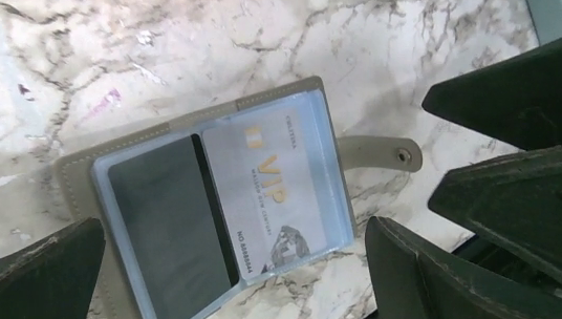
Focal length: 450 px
Input: The dark pocket located at <170, 219> — depth (centimetres)? Number only.
Output: 21.4
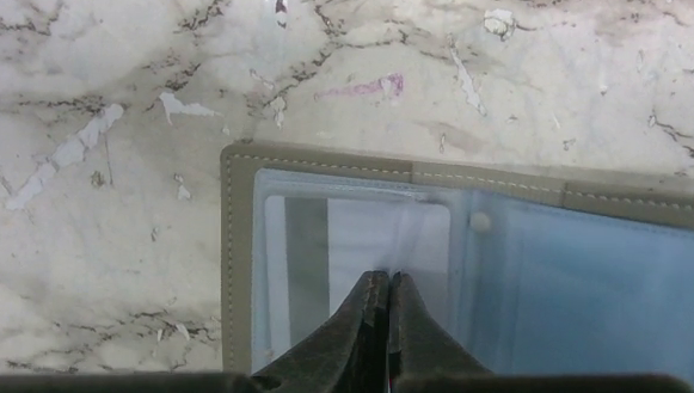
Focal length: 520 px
Input: The blue-grey folding card holder located at <618, 288> — depth (centimetres)? Number only.
Output: 13.8
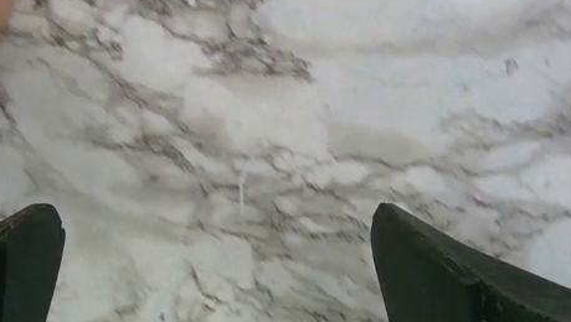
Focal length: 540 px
Input: The point at <147, 4> — depth (centimetres)? Number only.
Output: 33.0
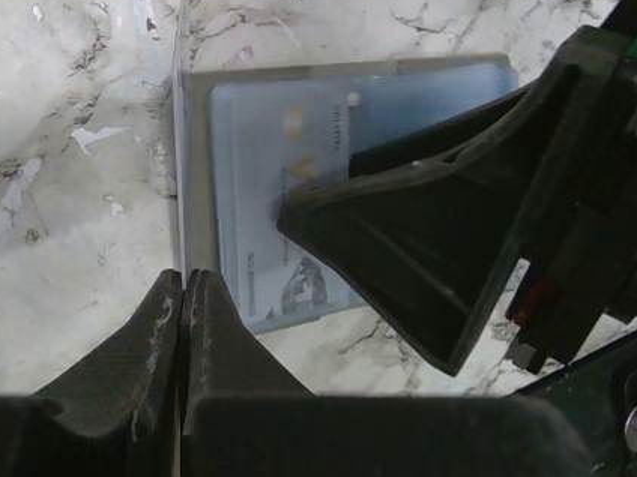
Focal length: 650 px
Input: The holder located at <469, 89> — depth (centimetres)? Number only.
Output: 30.3
